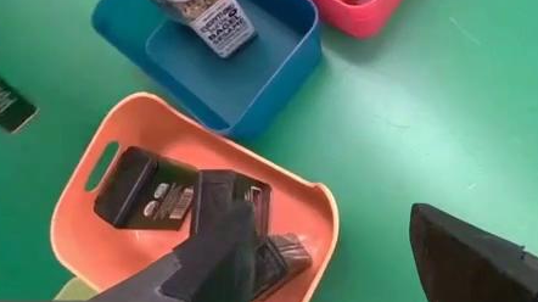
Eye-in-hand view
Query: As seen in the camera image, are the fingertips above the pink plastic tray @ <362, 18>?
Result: no
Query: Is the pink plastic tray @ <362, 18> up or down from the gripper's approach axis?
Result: up
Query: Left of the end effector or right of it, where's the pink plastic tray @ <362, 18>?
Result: right
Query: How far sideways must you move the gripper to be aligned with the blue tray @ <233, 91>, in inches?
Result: 2.8 inches left
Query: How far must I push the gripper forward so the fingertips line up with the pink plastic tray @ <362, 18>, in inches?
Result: 9.4 inches
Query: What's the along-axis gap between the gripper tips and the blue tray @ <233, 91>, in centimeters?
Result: 27.5 centimeters
